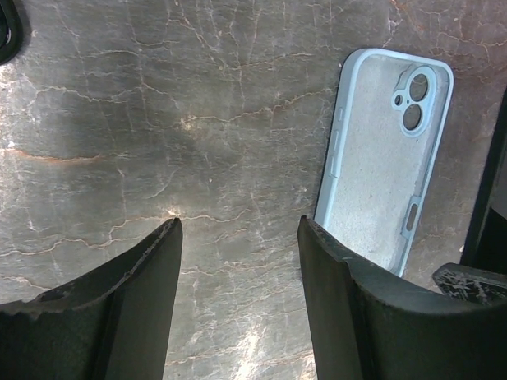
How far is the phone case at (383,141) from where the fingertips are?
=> 116 mm
